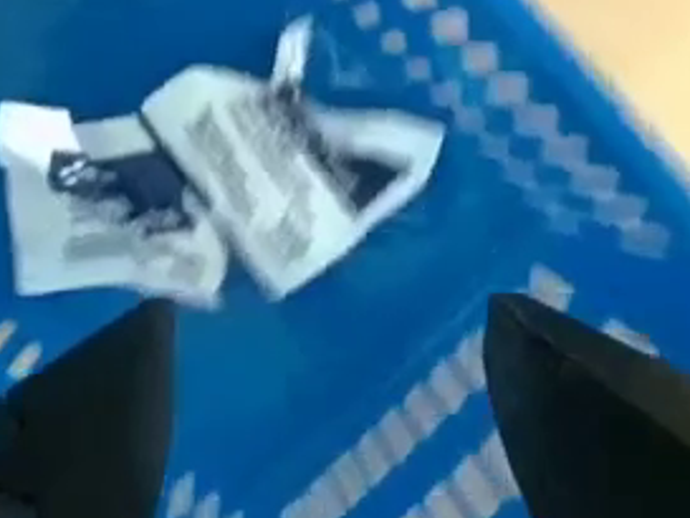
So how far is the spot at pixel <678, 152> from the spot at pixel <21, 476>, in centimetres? 16.3 centimeters
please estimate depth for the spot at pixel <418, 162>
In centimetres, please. 16.8 centimeters
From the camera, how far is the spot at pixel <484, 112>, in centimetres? 14.5 centimeters
